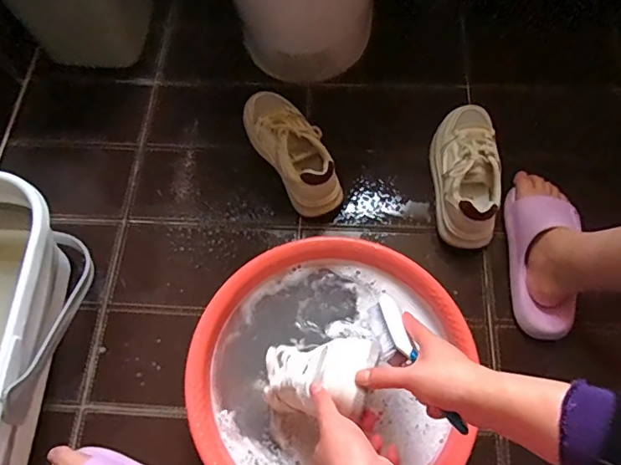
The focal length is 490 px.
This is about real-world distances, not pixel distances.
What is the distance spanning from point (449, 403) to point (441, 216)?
0.41 m

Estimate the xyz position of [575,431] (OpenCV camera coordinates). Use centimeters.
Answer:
(19.1, 14.4, 35.3)

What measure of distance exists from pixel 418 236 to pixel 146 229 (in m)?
0.47

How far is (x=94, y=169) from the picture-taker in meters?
1.02

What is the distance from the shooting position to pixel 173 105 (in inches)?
39.80

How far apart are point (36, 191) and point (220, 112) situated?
43.9 cm

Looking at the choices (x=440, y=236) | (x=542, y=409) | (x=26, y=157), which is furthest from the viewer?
(x=26, y=157)

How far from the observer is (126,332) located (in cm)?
76.3

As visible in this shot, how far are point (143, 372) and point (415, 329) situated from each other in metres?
0.44

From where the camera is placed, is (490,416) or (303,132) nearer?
(490,416)

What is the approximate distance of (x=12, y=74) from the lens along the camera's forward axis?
91.1cm

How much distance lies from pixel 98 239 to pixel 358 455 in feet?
1.98

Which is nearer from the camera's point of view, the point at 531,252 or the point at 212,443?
the point at 212,443

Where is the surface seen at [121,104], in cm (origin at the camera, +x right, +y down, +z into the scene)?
(-38.5, -26.2, 100.0)

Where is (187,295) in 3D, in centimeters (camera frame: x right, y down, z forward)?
(-19.8, 10.1, 78.6)

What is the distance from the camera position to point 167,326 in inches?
30.29

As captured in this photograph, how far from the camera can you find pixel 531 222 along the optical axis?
0.75 m

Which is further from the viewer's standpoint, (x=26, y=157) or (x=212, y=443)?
(x=26, y=157)

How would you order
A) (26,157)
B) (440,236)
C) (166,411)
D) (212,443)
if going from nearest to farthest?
(212,443), (166,411), (440,236), (26,157)

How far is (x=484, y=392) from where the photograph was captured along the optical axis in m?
0.40

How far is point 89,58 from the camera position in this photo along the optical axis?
95.9 centimetres

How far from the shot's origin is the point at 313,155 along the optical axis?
79.9 cm

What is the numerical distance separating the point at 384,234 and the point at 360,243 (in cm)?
16.3
